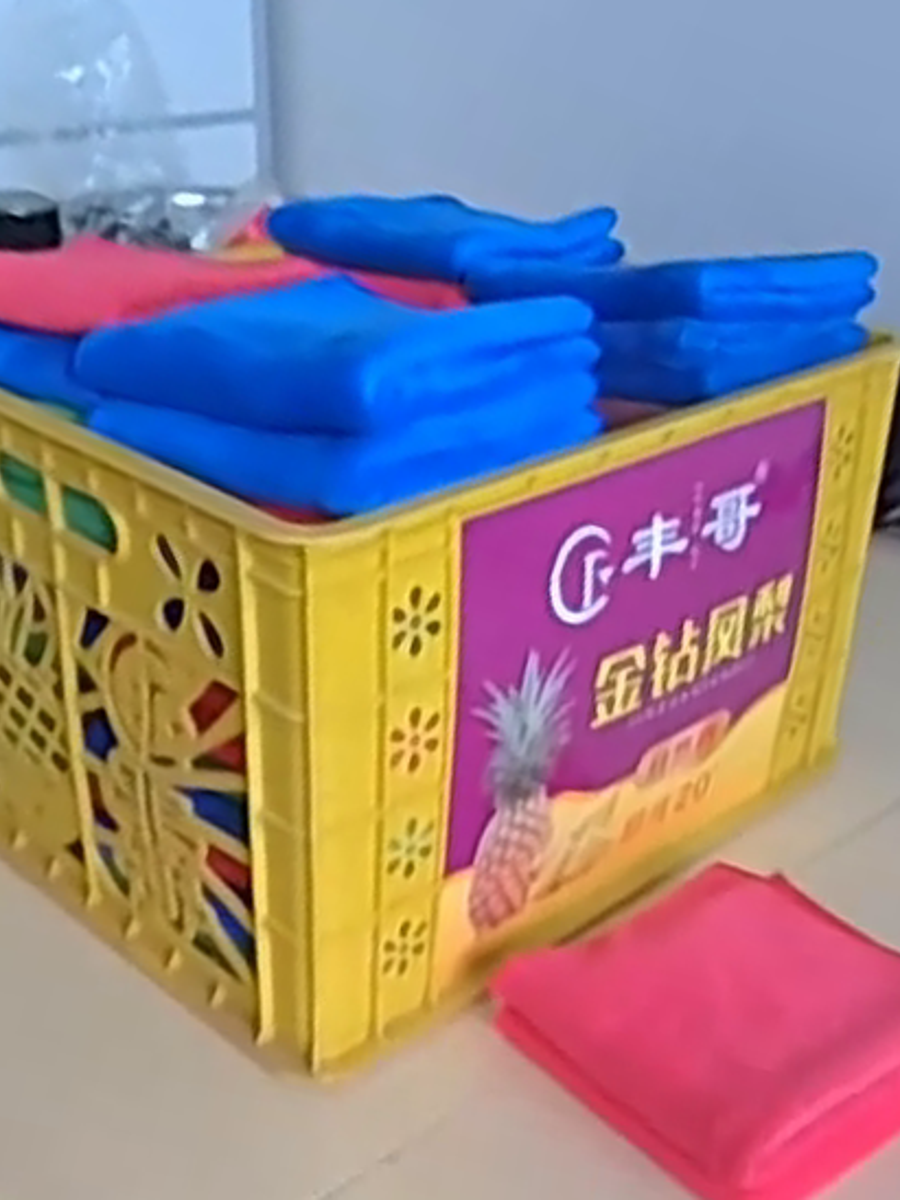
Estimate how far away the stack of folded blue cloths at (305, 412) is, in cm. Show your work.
Endpoints: (86, 422), (591, 326)
Physical size ≈ 23.5 cm
Size in pixels = √((591 - 86)² + (422 - 326)²) = 514 px
Focal length ≈ 1570 px
Depth = focal length × physical size / size in pixels = 1570 × 23.5 / 514 = 71.8 cm
